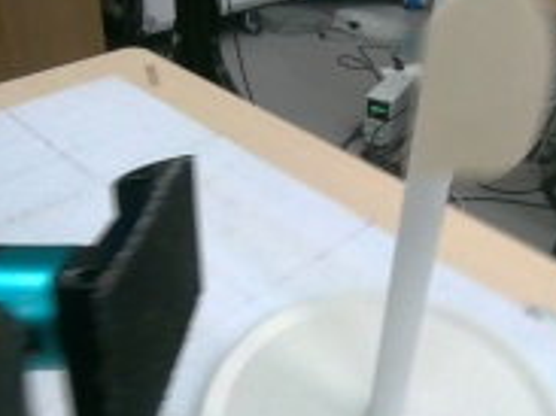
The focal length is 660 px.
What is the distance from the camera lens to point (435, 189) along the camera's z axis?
0.900 ft

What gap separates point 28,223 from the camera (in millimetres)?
537

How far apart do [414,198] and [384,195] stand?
0.310m

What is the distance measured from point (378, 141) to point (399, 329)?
1.533 metres

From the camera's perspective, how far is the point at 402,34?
2668 mm

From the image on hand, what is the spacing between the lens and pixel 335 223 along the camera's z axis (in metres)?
0.533

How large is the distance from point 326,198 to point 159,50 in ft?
6.612

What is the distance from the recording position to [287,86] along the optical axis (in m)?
2.259

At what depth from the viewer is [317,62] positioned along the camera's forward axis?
244.3 cm

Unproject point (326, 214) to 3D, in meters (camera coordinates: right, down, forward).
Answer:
(0.041, 0.005, 0.544)

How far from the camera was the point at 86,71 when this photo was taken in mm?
819

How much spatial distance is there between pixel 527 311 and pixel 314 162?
260mm

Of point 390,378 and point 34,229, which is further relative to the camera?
point 34,229

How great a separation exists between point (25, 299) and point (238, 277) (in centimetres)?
40.9

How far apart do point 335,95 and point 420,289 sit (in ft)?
6.377

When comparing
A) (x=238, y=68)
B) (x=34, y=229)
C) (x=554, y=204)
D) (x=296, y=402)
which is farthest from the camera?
(x=238, y=68)

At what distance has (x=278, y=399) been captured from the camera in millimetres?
380

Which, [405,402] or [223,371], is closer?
[405,402]

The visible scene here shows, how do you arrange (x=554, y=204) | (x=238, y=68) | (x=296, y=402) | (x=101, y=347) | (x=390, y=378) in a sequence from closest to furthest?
(x=101, y=347) → (x=390, y=378) → (x=296, y=402) → (x=554, y=204) → (x=238, y=68)

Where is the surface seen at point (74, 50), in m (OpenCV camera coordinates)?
(-0.658, -0.516, 2.164)

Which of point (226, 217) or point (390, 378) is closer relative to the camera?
point (390, 378)

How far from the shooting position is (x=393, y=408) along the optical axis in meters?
0.351

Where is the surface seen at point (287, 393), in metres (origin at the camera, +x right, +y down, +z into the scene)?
(0.006, 0.106, 0.384)
